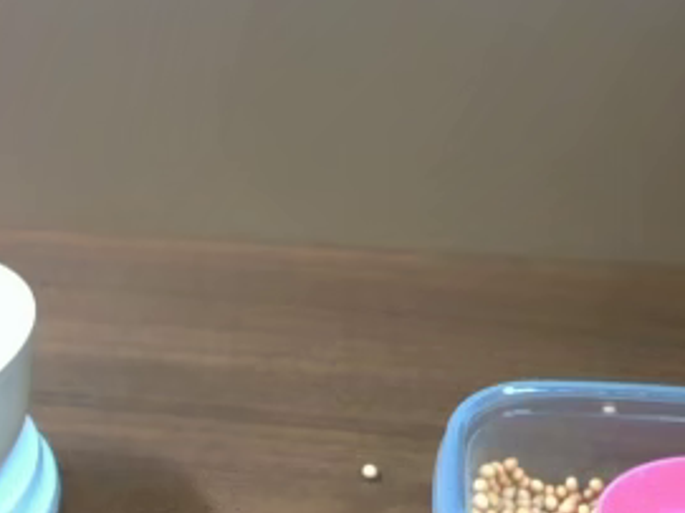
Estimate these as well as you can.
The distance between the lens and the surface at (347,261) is 0.616 m.
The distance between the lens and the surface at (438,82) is 0.577 m.
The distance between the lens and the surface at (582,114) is 0.573 m.
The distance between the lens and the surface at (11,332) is 0.335 m.
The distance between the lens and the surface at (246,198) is 0.634 m.
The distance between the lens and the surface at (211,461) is 0.405 m.
